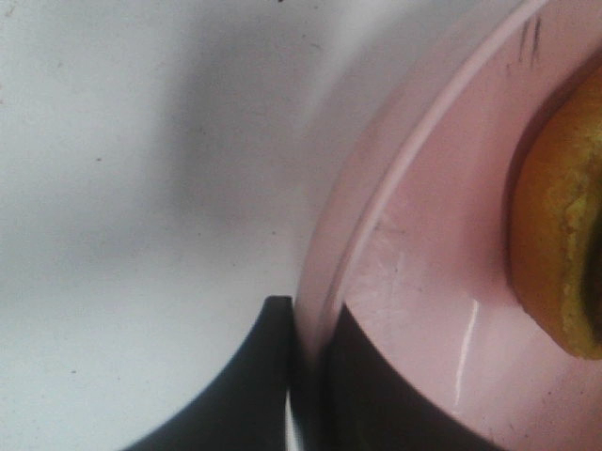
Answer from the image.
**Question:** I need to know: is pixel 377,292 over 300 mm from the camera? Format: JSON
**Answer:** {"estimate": false}

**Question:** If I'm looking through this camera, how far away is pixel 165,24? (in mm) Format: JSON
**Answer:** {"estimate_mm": 136}

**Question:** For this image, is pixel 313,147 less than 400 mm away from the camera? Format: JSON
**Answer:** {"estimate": true}

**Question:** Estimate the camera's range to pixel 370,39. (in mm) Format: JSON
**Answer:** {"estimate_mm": 168}

